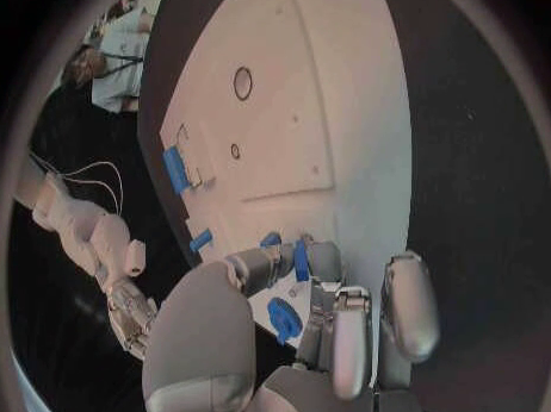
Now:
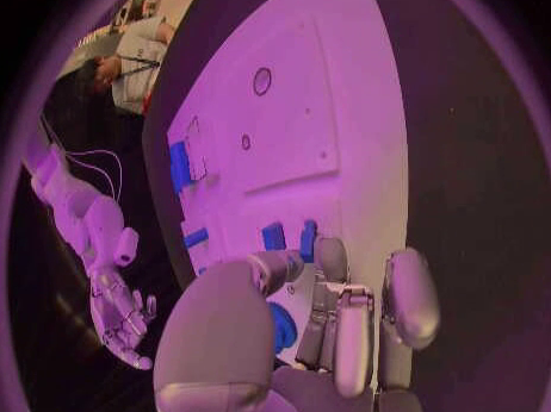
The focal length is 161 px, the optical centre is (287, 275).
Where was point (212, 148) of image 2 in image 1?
[204, 155]
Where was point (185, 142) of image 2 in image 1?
[177, 147]
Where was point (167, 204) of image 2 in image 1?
[171, 201]
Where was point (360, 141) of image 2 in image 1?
[357, 151]
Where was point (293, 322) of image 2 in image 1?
[298, 317]
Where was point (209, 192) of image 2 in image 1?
[208, 196]
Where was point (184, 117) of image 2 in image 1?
[172, 120]
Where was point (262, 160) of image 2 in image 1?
[254, 170]
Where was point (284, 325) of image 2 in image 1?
[289, 319]
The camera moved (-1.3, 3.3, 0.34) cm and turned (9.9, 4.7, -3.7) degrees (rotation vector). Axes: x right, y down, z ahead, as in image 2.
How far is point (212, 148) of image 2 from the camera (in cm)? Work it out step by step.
In image 1: (204, 155)
Lens distortion: too large to triangulate
Depth ≈ 16.3 cm
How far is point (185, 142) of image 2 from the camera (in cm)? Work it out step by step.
In image 1: (177, 147)
Lens distortion: too large to triangulate
Depth ≈ 18.4 cm
